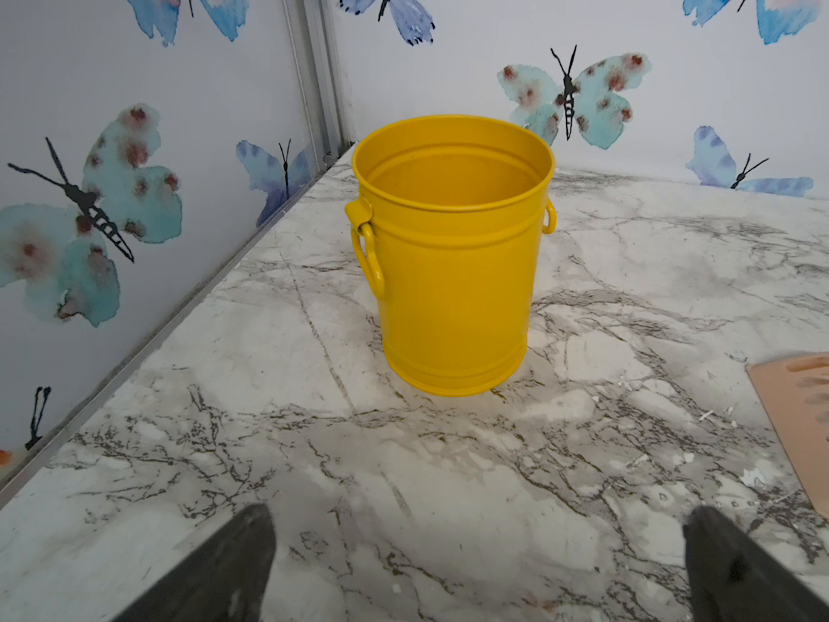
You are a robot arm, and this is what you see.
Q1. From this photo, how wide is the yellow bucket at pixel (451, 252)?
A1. roughly 8.7 centimetres

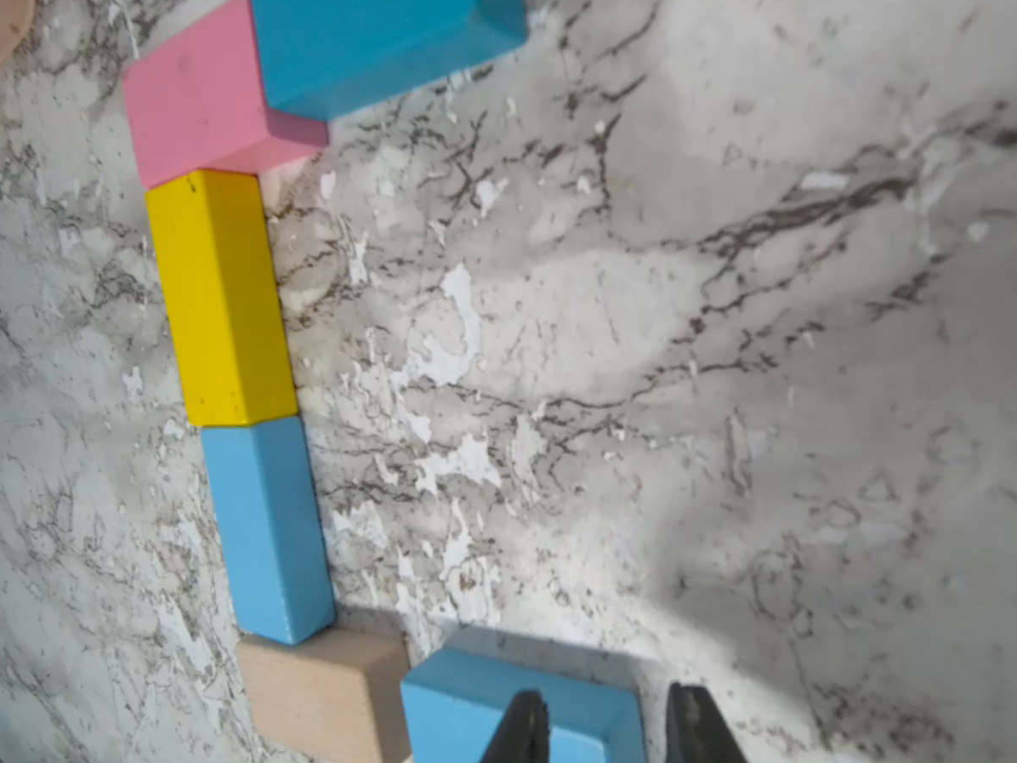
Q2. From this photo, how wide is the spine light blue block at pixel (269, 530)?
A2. roughly 2.9 centimetres

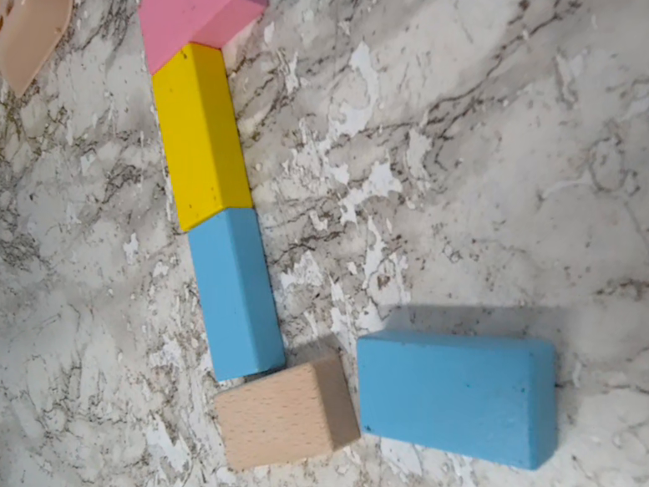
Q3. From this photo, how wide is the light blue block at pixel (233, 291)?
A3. roughly 2.9 centimetres

